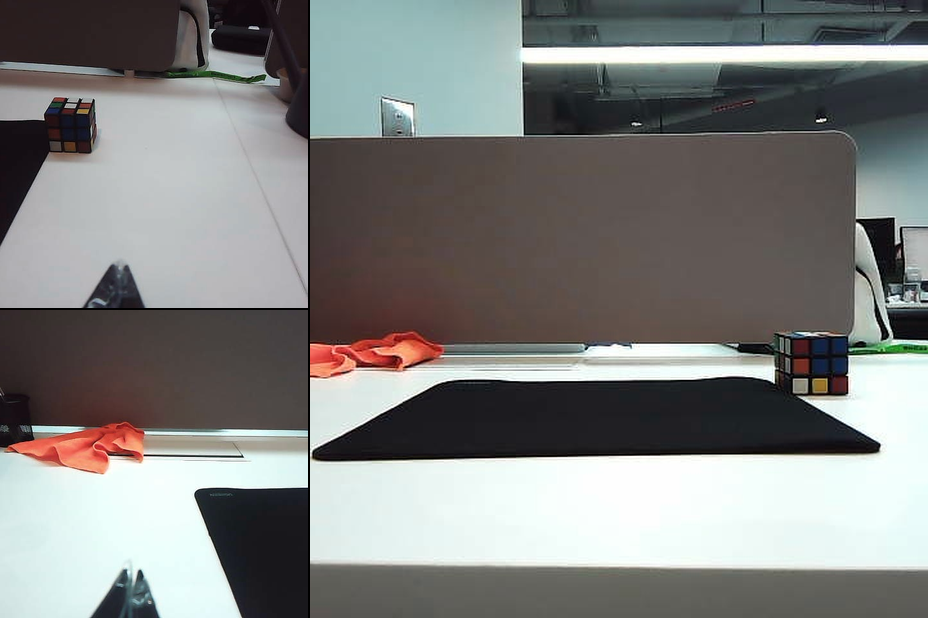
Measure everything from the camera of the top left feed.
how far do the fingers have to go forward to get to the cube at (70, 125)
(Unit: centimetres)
Something like 28.4 centimetres.
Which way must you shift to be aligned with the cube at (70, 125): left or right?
It's left for the cube at (70, 125).
